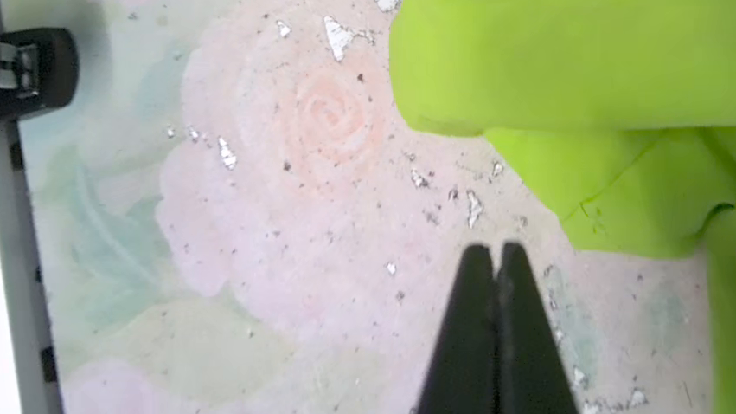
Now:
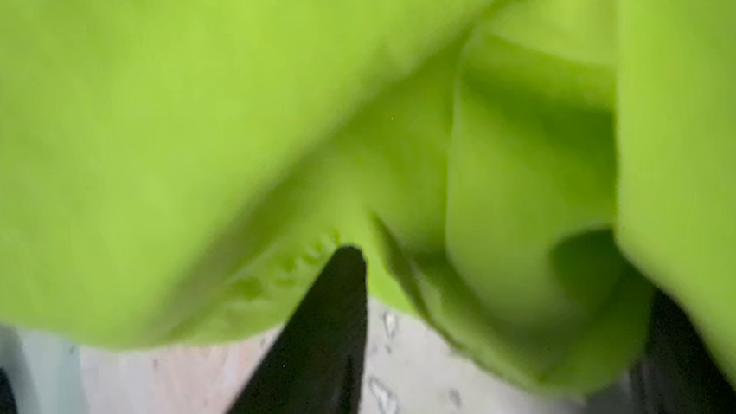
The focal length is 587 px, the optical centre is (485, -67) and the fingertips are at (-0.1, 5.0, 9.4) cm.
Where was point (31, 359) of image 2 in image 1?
[116, 42]
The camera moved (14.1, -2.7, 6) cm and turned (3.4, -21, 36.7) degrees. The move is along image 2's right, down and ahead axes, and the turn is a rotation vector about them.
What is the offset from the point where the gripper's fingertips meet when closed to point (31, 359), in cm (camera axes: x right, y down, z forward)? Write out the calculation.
Match in image 1: (116, 42)
Lens distortion: small
Corrected for the turn = (116, 42) rotated by (-3.4, 21, -36.7) degrees = (481, 180)
Disparity in x = 481 - 31 = 450 px
Pixels from centre = 481 - 485 = -4 px
Depth = (focal length * move right - pixels from centre * move ahead) / disparity = (587 * 14.1 - (-4) * 6) / 450 = (8276.7 - (-24)) / 450 = 8300.7 / 450 = 18.4 cm
Right of the camera ~ -14.4 cm
Down from the camera ~ 12.5 cm
Offset = (right, down, depth) - fingertips = (-14.4, 12.5, 18.4) - (-0.1, 5.0, 9.4) = (-14.3, 7.5, 9.0) cm
Between the fingers? no
